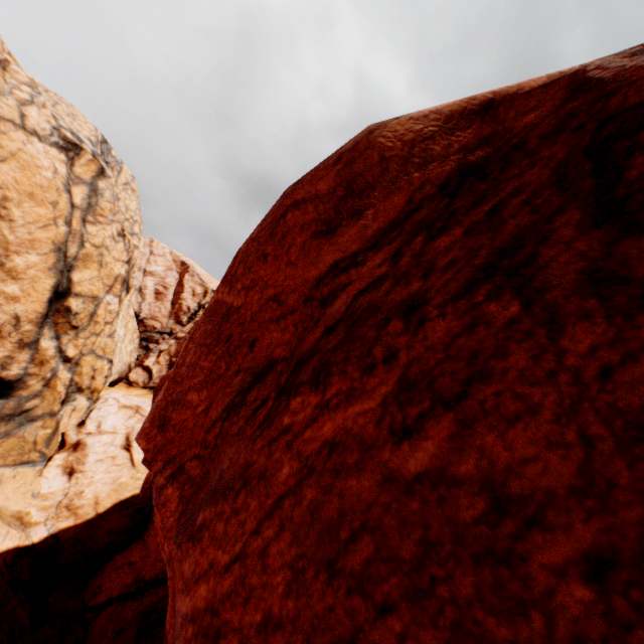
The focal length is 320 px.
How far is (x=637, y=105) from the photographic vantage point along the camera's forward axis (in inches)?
87.5

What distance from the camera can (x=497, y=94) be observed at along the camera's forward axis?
3.03 m

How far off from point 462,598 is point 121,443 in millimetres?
22576

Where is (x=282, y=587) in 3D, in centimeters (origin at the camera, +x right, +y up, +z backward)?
(-24, -158, -192)

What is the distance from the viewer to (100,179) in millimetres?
18500

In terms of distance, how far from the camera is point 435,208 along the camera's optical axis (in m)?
2.72

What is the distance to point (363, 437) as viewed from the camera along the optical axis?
2.04m

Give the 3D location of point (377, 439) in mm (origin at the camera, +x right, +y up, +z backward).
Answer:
(343, -720, -1977)

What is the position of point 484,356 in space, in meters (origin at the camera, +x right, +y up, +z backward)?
(0.91, -0.19, -1.79)

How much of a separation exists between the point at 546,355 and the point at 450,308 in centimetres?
60

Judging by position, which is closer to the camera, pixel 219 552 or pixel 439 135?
pixel 219 552

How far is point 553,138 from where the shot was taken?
2514 mm

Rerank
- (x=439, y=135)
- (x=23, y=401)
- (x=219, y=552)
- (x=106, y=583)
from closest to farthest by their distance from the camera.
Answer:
(x=219, y=552) < (x=439, y=135) < (x=106, y=583) < (x=23, y=401)

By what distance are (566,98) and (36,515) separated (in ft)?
78.0

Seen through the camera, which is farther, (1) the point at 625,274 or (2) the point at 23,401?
(2) the point at 23,401

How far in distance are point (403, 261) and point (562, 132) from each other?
1579 millimetres

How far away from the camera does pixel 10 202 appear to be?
14219 mm

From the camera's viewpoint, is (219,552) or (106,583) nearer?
(219,552)

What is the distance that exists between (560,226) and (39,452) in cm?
2404

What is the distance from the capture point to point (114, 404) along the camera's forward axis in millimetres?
20875

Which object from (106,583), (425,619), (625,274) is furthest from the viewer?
(106,583)

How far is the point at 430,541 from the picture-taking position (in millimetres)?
1532

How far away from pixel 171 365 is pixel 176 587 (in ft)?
84.1
